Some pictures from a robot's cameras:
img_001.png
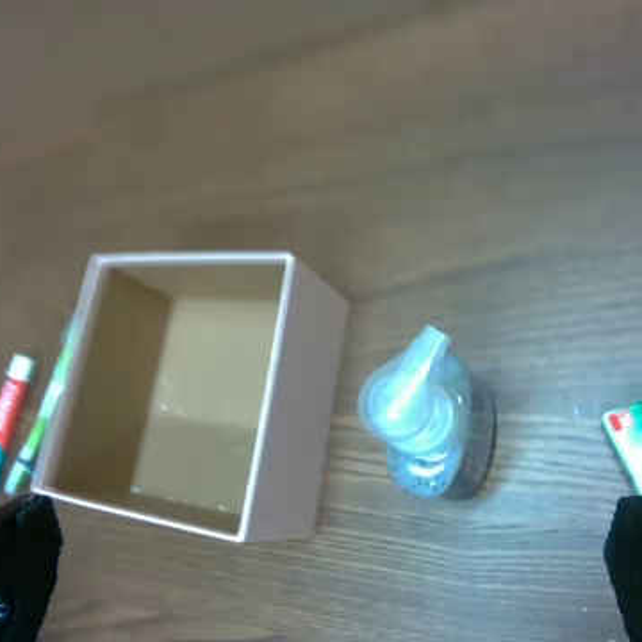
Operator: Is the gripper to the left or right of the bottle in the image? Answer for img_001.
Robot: left
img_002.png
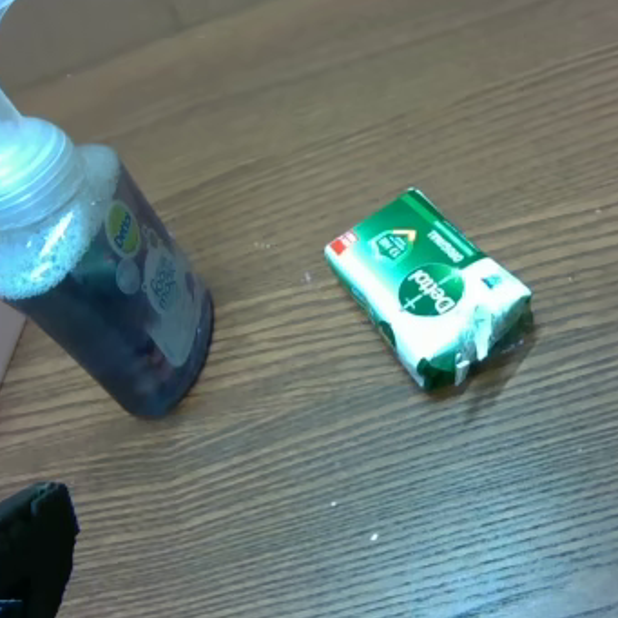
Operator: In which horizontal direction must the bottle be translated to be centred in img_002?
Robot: right
